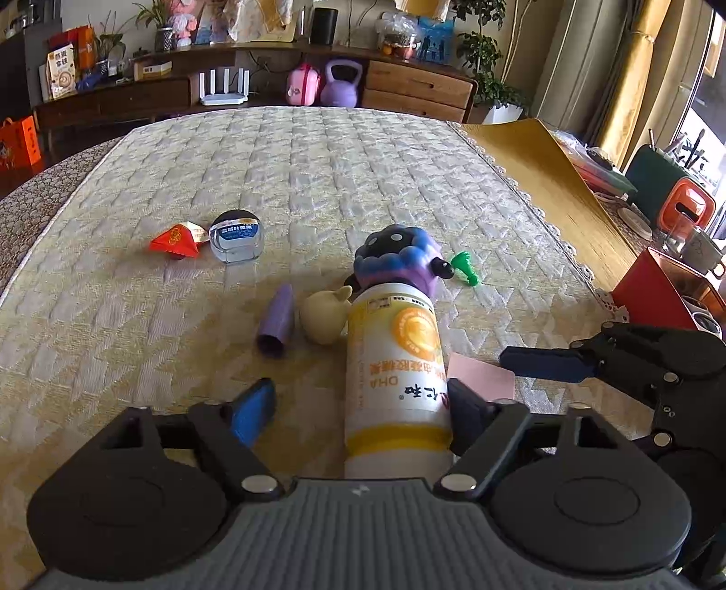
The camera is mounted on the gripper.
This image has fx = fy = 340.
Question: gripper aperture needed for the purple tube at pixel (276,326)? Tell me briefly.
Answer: It measures about 15 mm.

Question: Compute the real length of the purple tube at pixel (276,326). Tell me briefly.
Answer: 39 mm, roughly.

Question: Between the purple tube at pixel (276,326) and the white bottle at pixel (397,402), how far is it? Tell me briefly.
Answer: Straight line: 74 mm.

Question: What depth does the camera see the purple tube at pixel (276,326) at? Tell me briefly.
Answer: The camera is 164 mm from the purple tube at pixel (276,326).

